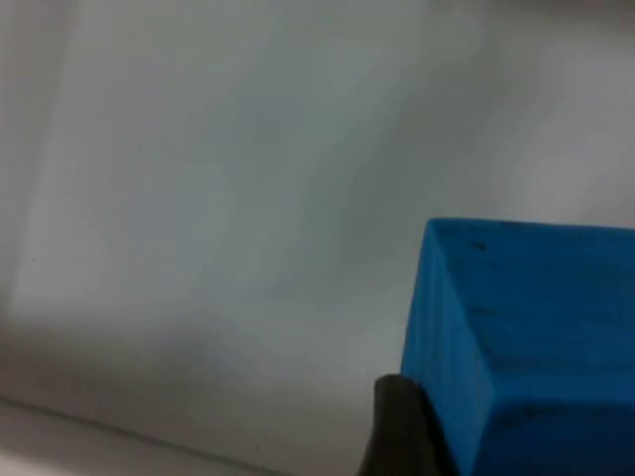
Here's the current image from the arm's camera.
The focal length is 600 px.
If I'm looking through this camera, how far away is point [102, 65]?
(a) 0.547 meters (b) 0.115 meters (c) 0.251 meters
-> (c) 0.251 meters
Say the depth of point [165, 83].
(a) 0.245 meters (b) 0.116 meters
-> (a) 0.245 meters
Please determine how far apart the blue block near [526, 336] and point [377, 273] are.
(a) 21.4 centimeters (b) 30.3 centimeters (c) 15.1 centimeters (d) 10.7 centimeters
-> (c) 15.1 centimeters
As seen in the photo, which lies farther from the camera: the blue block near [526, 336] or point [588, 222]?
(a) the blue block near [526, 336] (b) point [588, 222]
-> (b) point [588, 222]
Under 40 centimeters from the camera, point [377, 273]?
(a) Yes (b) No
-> (a) Yes
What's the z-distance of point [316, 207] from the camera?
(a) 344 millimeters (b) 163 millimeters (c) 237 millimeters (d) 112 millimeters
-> (c) 237 millimeters
